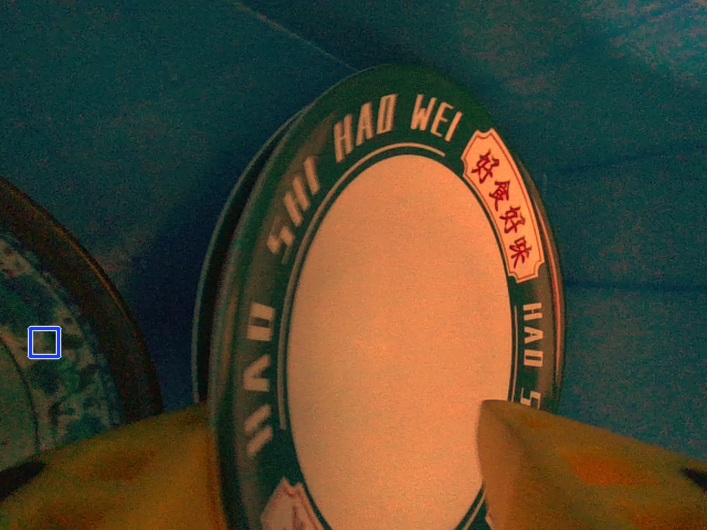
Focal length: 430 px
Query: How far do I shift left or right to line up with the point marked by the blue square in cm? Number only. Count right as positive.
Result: -7
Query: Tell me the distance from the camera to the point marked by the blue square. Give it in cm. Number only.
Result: 9
